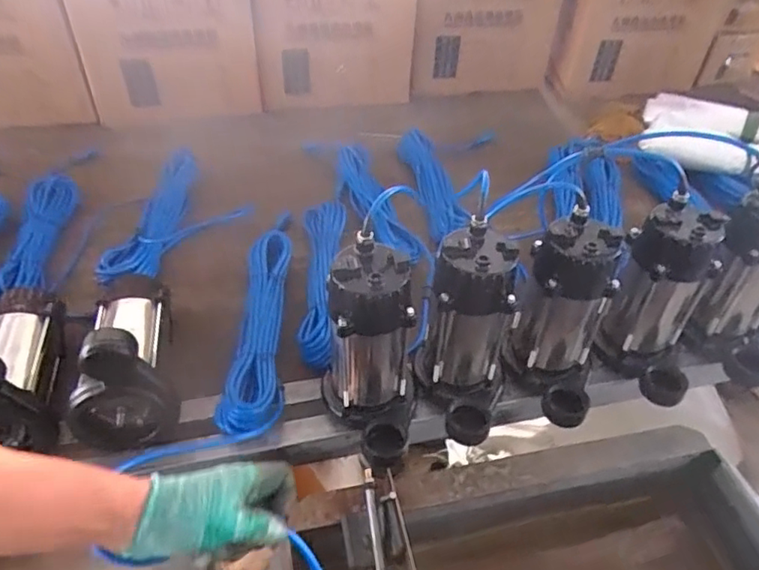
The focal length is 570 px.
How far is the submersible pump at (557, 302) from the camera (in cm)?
71.4
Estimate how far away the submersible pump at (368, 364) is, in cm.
66.2
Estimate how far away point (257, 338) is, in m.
0.816
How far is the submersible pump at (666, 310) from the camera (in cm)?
75.0
